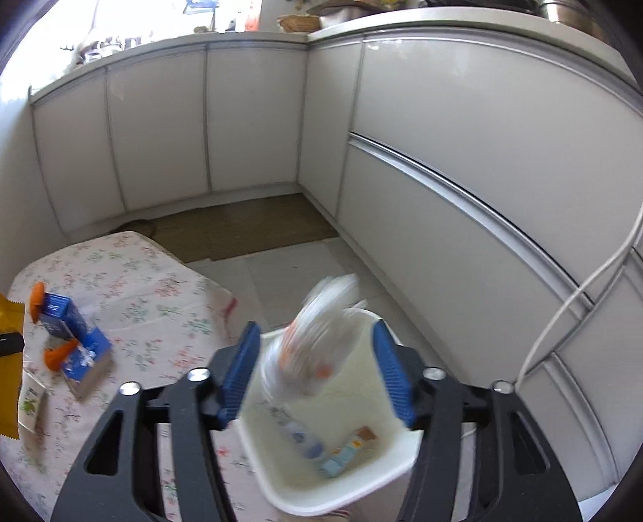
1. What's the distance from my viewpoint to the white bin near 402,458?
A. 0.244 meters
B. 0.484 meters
A
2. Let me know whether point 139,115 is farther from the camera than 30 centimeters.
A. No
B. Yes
B
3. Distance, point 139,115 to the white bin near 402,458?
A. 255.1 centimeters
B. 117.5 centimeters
B
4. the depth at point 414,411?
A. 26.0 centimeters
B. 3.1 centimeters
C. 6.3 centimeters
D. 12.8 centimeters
C
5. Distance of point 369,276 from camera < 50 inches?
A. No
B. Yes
B
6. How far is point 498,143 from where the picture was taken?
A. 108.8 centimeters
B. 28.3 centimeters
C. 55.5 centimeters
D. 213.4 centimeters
B
